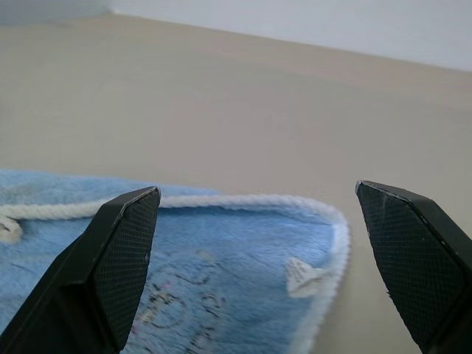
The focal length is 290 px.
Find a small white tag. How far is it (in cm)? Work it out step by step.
Location: (304, 278)
Opposite edges: (286, 274), (318, 287)
Size in the image = √((318 - 286)² + (287 - 274)²) = 35 px
Actual size ≈ 1.6 cm
Depth = focal length × actual size / size in the image = 290 × 1.6 / 35 = 13.3 cm
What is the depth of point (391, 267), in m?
0.08
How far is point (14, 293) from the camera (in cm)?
14.1
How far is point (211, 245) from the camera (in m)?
0.16
